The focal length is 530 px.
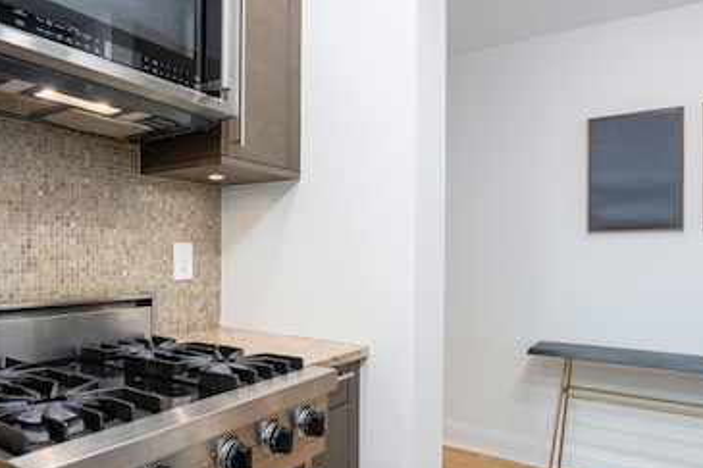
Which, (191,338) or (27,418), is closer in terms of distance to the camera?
(27,418)

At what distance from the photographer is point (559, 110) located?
3269 millimetres

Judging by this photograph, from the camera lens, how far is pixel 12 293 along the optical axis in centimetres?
129

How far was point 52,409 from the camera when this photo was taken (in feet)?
2.77

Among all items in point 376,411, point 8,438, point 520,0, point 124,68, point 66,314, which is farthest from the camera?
point 520,0

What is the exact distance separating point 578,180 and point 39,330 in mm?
2867

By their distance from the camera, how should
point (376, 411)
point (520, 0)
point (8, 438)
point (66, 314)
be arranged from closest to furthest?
point (8, 438) → point (66, 314) → point (376, 411) → point (520, 0)

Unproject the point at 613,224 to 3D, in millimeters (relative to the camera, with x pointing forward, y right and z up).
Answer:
(3079, 1352, 40)

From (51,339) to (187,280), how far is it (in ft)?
1.95

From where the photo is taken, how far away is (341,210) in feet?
5.83

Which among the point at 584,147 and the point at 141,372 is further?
the point at 584,147

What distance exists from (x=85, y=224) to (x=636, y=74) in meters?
2.89

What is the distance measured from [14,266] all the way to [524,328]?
2.80m

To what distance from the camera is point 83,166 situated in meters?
1.49

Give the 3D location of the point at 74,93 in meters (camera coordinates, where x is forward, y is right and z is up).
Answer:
(1.14, -0.64, 0.32)

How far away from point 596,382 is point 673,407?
34 cm

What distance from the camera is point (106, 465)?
0.74m

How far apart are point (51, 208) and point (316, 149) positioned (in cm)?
88

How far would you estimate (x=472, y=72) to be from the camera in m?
3.53

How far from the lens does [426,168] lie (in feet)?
5.68

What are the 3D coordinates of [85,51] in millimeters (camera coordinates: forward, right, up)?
(1056, -567, 387)

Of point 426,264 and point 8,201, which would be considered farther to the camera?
point 426,264

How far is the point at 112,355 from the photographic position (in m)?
1.33
